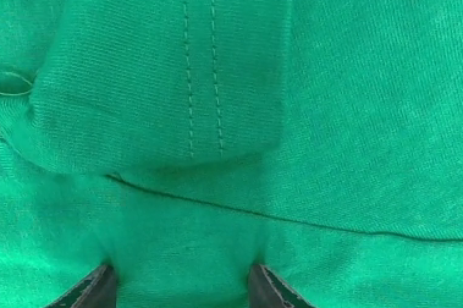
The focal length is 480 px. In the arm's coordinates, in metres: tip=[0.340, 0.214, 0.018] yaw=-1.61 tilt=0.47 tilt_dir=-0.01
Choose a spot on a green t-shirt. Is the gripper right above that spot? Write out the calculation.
Green t-shirt: pixel (336, 99)
Where the gripper would land: (182, 275)
Gap right in the image ≈ 0.038 m
Gap up in the image ≈ 0.057 m
Image right, in the arm's axes = (cos(yaw), sin(yaw)) = (cos(-1.61), sin(-1.61)) = (-0.039, -0.999)
Image up, in the arm's axes = (-sin(yaw), cos(yaw)) = (0.999, -0.039)
Move = gap right × image right + gap up × image up = 0.038 × (-0.039, -0.999) + 0.057 × (0.999, -0.039) = (0.055, -0.040) m
Target = tip + move = (0.340, 0.214) + (0.055, -0.040) = (0.395, 0.174) m
Length of the move = √(0.055² + (-0.040)²) = 0.068 m
Lined up (within 0.02 m)? 0.068 ≥ 0.02, so no
